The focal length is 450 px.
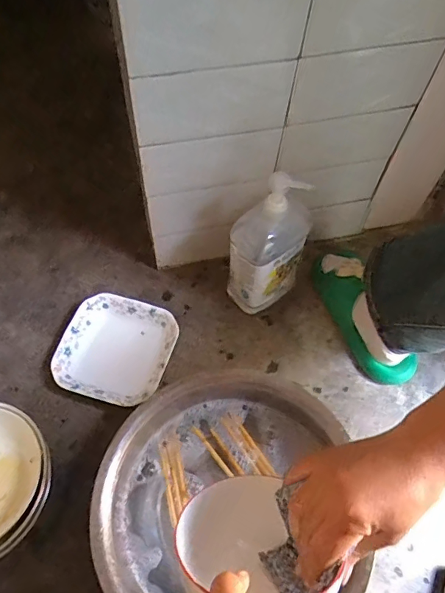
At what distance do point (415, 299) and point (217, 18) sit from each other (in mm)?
408

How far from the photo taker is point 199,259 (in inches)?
32.59

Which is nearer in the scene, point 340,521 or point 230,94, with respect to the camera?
point 340,521

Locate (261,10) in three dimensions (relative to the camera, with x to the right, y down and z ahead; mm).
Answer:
(39, -286, 452)

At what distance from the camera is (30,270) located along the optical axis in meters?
0.862

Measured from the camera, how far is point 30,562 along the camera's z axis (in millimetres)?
622

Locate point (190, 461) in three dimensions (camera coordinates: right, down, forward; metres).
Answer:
(-0.045, 0.233, 0.638)

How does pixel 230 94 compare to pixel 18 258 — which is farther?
pixel 18 258

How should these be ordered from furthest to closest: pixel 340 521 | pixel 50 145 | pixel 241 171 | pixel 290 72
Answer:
1. pixel 50 145
2. pixel 241 171
3. pixel 290 72
4. pixel 340 521

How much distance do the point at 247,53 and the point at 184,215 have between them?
28.0cm

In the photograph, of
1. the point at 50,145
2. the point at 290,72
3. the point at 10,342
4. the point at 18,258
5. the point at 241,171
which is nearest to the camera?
the point at 290,72

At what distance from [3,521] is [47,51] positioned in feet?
3.352

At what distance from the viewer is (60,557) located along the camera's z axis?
62.5cm

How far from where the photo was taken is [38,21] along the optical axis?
1162 mm

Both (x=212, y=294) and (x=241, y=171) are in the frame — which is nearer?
(x=241, y=171)

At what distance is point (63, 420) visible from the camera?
2.335 feet

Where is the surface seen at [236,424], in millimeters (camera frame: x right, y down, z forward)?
(21, 188, 663)

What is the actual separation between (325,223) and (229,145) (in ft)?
0.996

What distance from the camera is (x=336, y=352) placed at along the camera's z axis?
776 mm

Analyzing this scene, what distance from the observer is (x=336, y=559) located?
1.069 ft

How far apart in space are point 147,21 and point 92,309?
47.1 cm

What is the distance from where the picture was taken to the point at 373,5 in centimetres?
49.9

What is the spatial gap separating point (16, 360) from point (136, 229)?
32.9 centimetres
